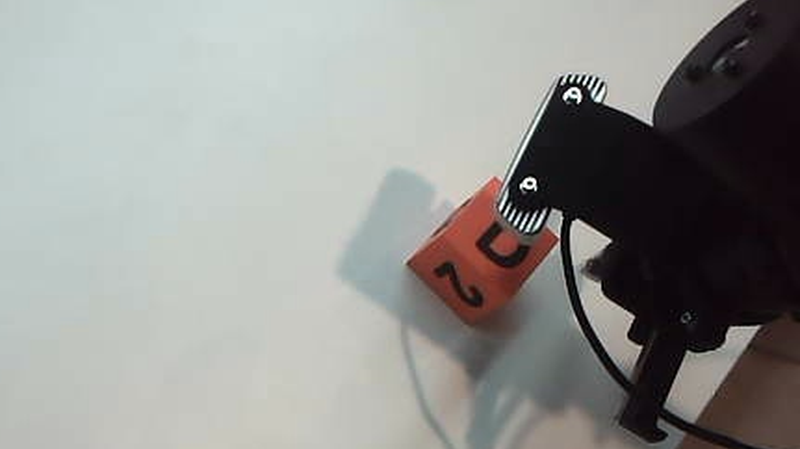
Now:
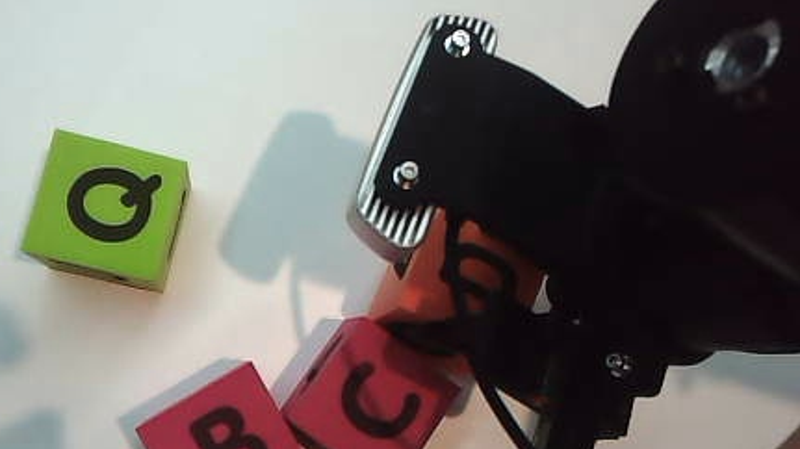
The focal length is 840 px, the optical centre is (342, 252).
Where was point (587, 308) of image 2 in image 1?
moved
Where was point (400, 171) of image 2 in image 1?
moved
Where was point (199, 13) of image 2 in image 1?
out of view
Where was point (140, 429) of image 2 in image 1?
out of view
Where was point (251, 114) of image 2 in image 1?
[13, 373]
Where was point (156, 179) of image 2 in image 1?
out of view
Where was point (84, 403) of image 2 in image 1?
out of view
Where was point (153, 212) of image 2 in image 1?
out of view
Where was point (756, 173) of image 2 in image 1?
on the gripper
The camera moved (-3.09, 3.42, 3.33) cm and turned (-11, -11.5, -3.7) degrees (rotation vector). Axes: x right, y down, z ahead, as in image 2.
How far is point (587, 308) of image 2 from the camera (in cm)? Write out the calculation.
Match in image 1: it moved, so can't triangulate
Estimated depth ≈ 25.3 cm
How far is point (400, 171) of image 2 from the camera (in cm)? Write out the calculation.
Match in image 1: it moved, so can't triangulate
Estimated depth ≈ 23.4 cm
